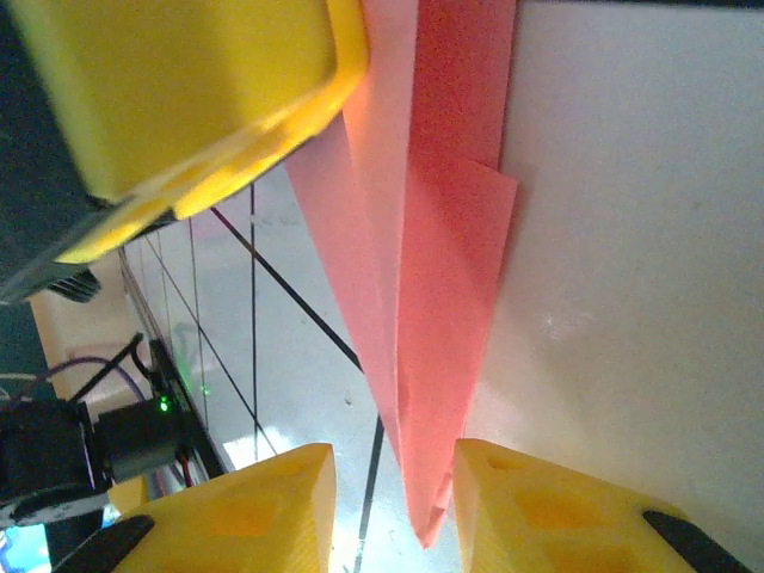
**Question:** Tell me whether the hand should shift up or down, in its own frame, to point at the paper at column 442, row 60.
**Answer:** Up.

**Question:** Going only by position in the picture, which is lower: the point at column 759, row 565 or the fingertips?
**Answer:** The point at column 759, row 565.

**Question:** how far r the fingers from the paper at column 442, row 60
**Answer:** 8 centimetres.

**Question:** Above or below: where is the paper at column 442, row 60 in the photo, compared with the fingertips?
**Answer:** Above.

